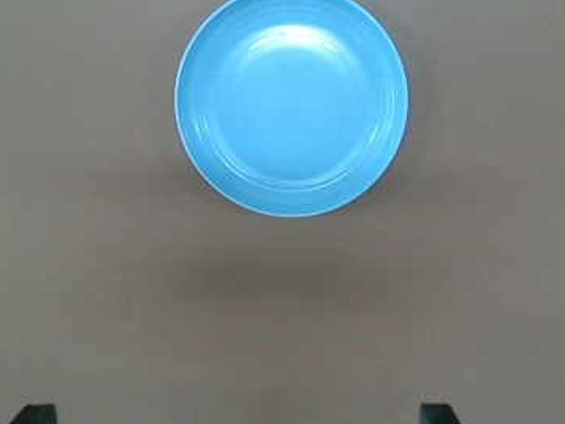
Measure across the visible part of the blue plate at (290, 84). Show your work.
Real size ≈ 19.6 cm
Opposite edges: (176, 100), (407, 100)
Size in the image = 407 - 176 = 231 px
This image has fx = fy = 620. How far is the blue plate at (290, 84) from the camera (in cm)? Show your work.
Distance = focal length · real size / size in the image = 620 · 19.6 / 231 = 52.6 cm
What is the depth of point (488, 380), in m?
0.60
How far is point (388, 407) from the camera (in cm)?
61.0
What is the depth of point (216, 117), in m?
0.54
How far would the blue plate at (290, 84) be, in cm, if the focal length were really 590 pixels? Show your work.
Distance = focal length · real size / size in the image = 590 · 19.6 / 231 = 50.1 cm
